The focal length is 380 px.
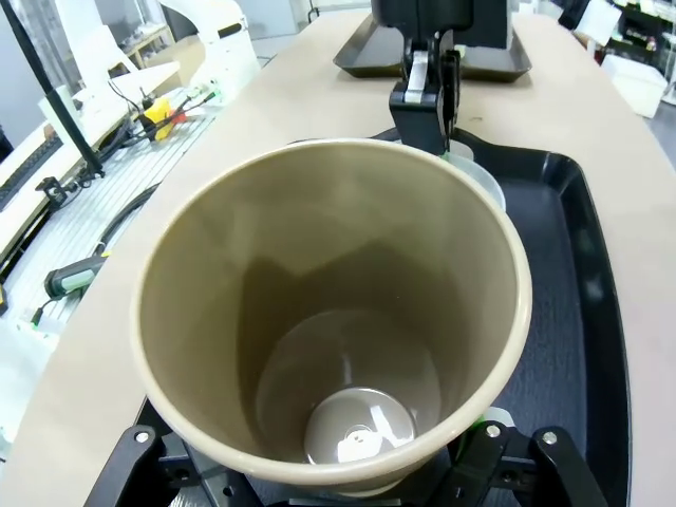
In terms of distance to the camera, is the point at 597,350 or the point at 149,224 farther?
the point at 149,224

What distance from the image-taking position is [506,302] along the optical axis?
0.082 m

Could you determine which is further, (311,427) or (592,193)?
(592,193)

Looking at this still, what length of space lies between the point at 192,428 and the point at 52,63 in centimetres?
353.7

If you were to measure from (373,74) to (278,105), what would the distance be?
14.2 cm

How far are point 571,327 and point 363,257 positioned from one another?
7.09 inches

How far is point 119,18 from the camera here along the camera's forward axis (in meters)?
2.550

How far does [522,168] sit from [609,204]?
0.305ft

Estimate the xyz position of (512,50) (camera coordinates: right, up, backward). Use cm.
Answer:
(28.5, 35.4, -51.9)

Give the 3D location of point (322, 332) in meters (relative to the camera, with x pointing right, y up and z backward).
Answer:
(-0.007, -0.028, -0.156)

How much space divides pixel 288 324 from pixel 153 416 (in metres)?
0.135

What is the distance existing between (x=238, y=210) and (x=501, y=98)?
443 millimetres

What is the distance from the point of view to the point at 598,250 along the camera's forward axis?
23.4 centimetres

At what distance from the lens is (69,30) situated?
0.607 m

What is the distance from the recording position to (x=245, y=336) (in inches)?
5.12

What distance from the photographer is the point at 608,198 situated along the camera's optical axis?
29.7 centimetres

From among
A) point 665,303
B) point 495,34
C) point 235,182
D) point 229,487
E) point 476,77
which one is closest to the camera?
point 229,487

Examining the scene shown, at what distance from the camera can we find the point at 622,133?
35.9 centimetres

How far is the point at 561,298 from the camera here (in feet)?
0.790

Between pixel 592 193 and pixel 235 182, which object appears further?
pixel 592 193

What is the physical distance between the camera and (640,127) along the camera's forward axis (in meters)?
0.365

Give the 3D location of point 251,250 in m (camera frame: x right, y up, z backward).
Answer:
(-0.028, 0.005, -0.121)

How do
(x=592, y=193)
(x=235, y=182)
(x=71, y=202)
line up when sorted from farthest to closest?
(x=71, y=202)
(x=592, y=193)
(x=235, y=182)
